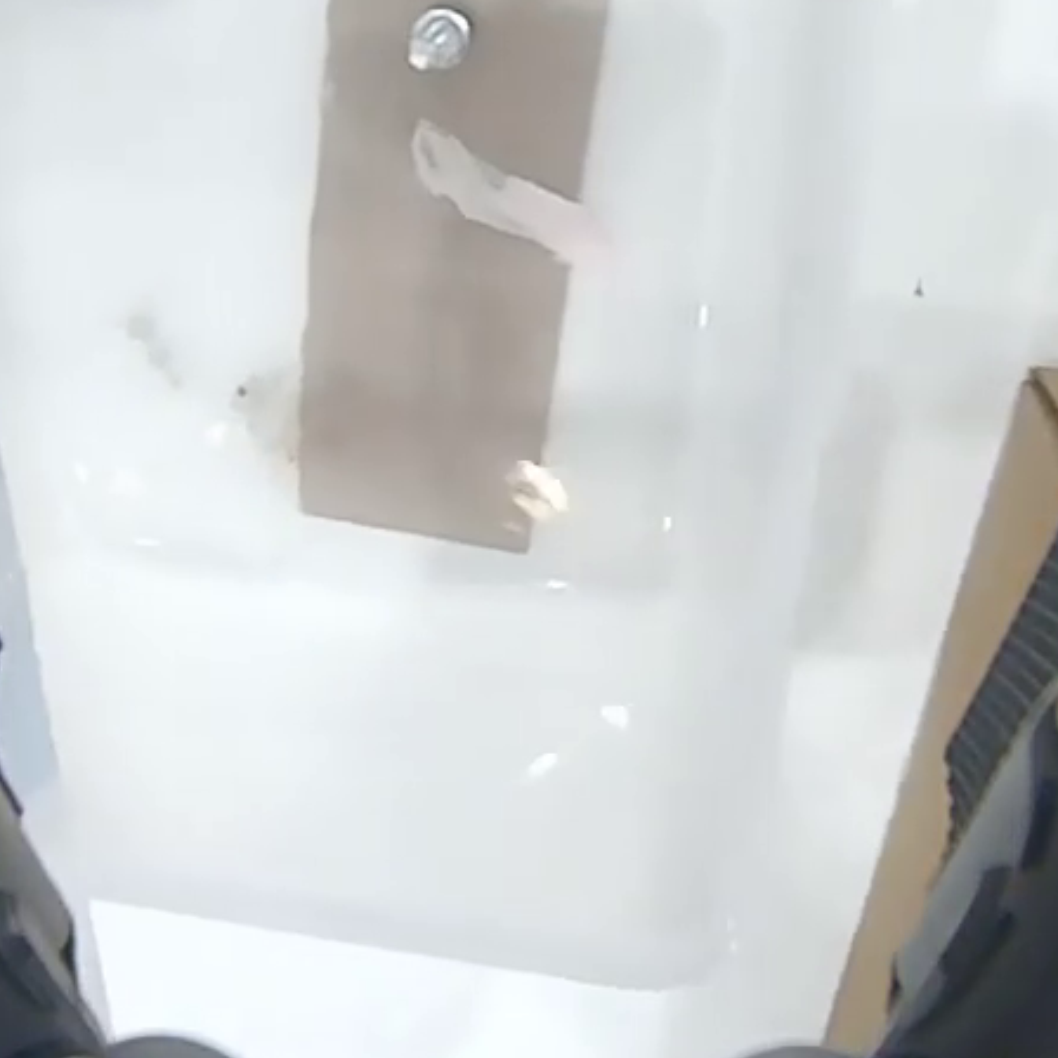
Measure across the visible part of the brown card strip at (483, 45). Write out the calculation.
True span ≈ 5.7 cm
Edges: (329, 32), (600, 55)
Span in the image = √((600 − 329)² + (55 − 32)²) = 272 px
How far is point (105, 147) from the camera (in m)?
0.258
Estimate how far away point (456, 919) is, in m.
0.376
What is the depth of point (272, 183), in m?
0.257
